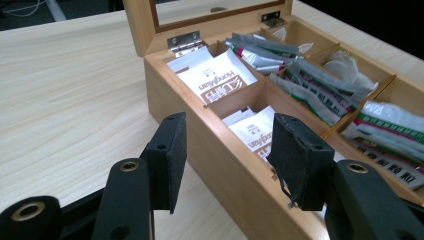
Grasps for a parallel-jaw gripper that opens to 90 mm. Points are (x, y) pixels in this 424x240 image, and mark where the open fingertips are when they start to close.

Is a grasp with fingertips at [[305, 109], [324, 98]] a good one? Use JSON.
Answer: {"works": true}

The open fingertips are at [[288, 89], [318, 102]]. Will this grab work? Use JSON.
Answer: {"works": false, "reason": "too_narrow"}

